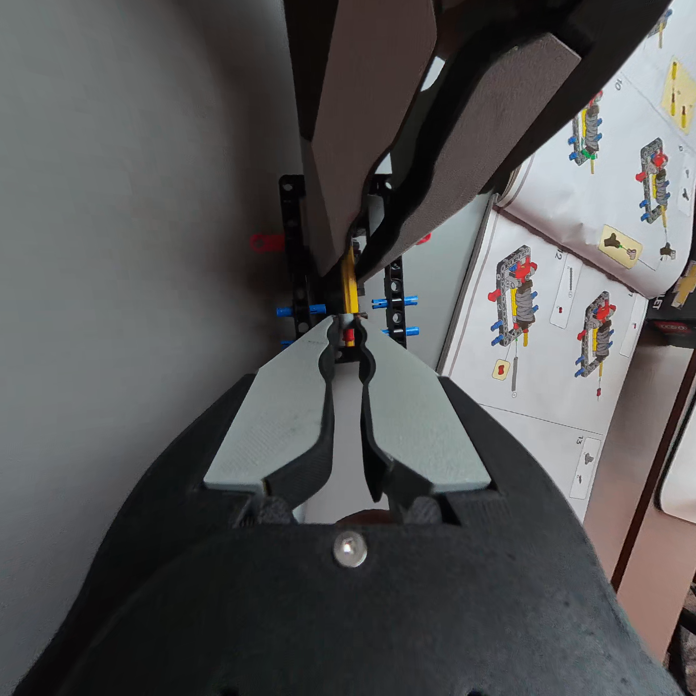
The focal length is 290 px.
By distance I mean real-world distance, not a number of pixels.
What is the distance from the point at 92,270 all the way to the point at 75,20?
10.1 cm

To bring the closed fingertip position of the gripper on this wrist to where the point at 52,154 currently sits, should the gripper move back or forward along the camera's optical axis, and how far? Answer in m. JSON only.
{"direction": "back", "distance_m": 0.029}

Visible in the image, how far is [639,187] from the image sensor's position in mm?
226

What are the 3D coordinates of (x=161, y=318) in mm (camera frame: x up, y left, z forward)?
(15, 92, 144)

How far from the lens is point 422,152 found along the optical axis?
100mm

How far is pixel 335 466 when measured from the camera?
0.607 feet

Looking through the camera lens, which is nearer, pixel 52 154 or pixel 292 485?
pixel 292 485

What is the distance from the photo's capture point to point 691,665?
1.762m

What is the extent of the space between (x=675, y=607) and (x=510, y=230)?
0.523 meters

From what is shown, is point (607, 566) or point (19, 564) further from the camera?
point (607, 566)

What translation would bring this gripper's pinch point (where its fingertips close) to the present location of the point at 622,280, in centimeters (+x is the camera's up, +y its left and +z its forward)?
(4.1, -22.6, 8.8)

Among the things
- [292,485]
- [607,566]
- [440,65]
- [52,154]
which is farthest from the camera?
[607,566]

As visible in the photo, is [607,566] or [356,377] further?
[607,566]

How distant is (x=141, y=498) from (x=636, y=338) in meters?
0.360

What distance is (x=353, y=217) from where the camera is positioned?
0.107 meters

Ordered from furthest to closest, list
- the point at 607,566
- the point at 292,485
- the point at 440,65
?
the point at 607,566 > the point at 440,65 > the point at 292,485

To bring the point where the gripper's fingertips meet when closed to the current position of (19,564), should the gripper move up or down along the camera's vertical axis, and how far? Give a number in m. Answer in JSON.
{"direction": "down", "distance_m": 0.116}

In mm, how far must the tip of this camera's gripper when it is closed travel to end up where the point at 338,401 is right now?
54

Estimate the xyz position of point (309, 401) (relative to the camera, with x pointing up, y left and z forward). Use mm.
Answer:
(-16, 11, 85)

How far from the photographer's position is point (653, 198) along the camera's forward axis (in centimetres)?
23.1

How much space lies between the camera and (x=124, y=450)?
146 millimetres

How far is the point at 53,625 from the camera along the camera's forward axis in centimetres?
14.5

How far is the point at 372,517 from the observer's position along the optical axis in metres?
0.188

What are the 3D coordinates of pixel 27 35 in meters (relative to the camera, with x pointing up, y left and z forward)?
(0.125, 0.128, 0.116)

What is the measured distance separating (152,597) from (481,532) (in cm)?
5.6

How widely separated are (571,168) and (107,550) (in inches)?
11.23

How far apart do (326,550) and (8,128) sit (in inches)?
7.64
